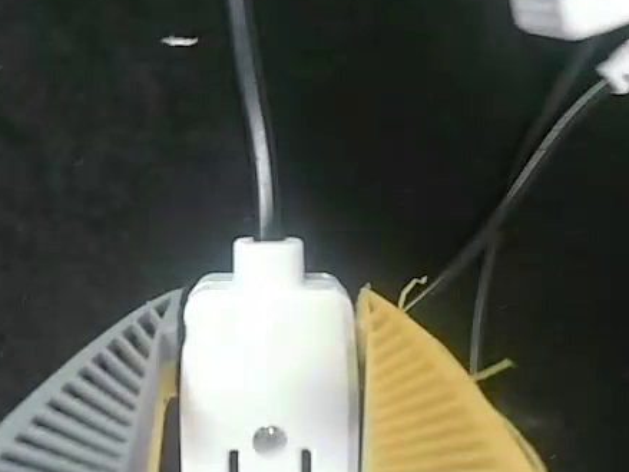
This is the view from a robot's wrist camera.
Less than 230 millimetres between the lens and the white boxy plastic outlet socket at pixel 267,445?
yes

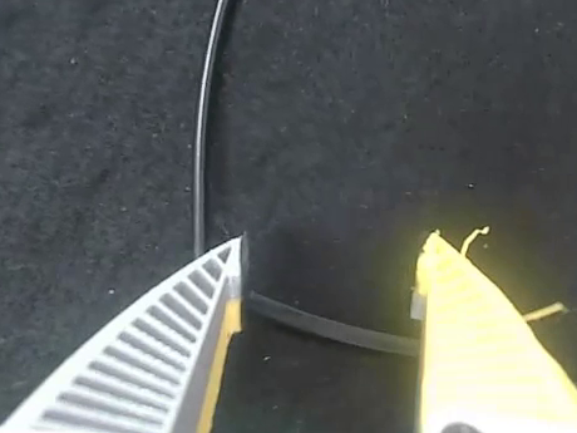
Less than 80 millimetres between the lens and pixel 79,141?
no

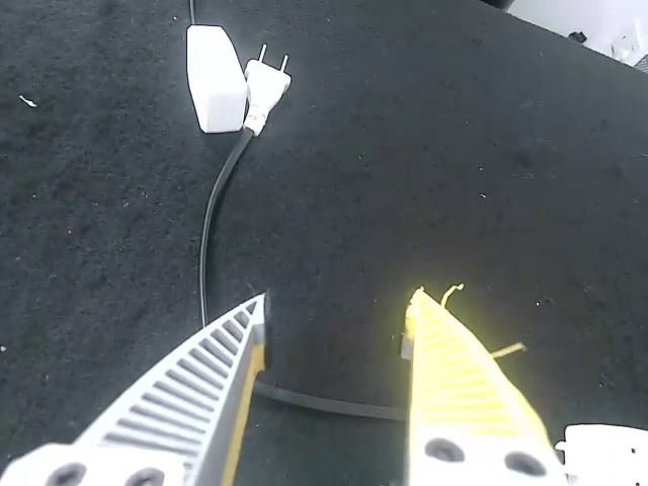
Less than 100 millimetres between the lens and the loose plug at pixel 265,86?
no

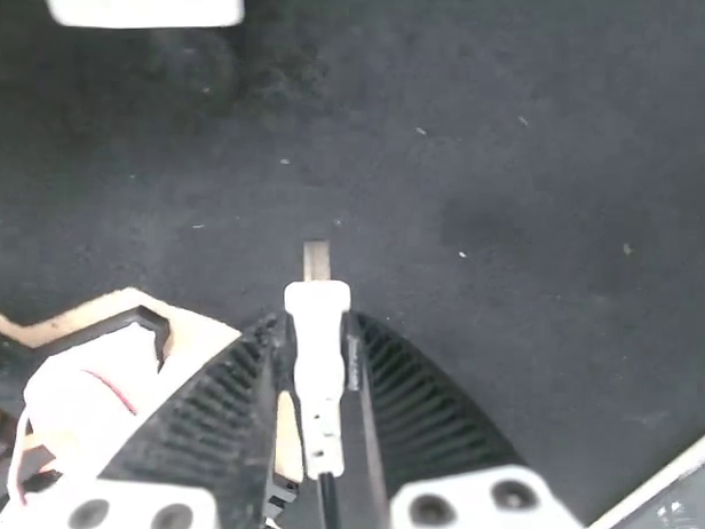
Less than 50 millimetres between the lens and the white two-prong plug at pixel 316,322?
no

